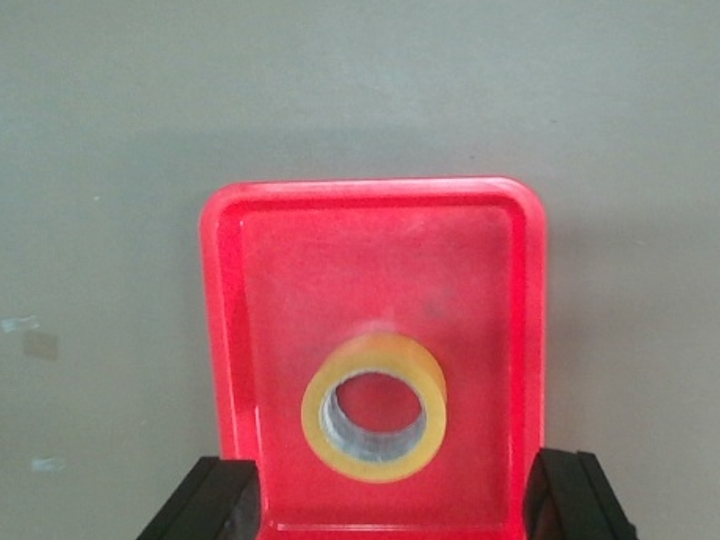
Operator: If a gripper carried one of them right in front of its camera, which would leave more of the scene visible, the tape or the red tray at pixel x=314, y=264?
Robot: the tape
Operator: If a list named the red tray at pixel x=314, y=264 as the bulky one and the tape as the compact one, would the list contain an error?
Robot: no
